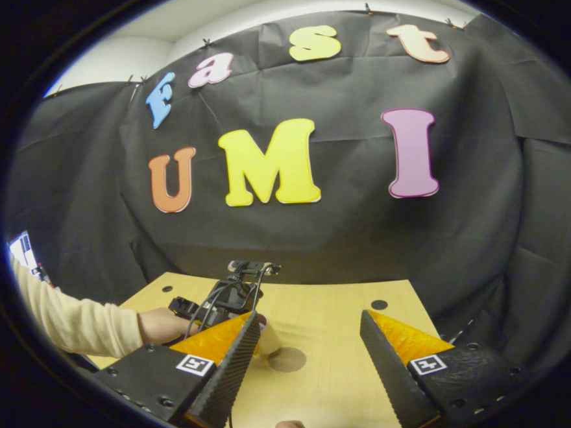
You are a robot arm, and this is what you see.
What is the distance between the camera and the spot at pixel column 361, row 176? 59.7 centimetres
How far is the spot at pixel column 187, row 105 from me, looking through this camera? 78.7 centimetres
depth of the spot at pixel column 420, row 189 53.9 centimetres
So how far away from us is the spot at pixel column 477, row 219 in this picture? 48.9 centimetres
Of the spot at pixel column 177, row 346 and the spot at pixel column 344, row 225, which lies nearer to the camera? the spot at pixel column 177, row 346
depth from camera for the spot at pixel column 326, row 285 72.2 centimetres
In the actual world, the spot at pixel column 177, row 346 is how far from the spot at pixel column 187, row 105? 106.2 centimetres
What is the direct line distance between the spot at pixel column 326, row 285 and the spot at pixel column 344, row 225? 27.3 centimetres
